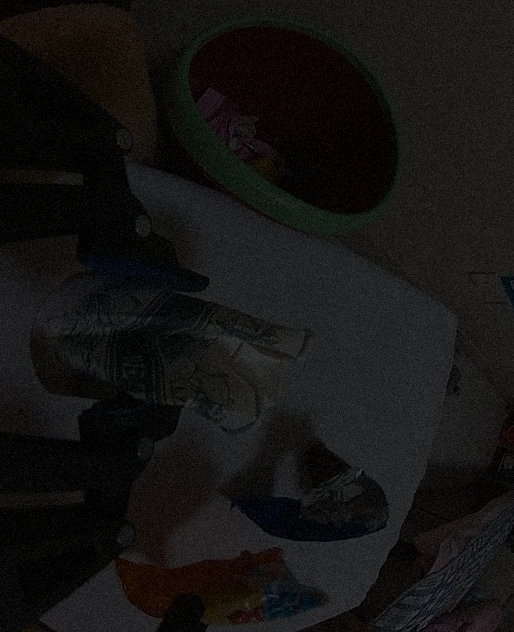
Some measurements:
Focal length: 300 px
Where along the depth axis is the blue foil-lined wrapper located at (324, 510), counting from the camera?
182 millimetres

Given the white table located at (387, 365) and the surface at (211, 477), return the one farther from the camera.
the white table located at (387, 365)

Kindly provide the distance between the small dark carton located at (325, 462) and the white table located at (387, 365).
127 millimetres

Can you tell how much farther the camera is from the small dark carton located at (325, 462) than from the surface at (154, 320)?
142 millimetres

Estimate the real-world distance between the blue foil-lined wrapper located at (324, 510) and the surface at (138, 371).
180 millimetres

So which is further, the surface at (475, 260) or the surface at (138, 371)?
the surface at (475, 260)

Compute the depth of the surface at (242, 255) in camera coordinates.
218 millimetres

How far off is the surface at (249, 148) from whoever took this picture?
369 millimetres

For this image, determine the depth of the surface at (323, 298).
252 millimetres

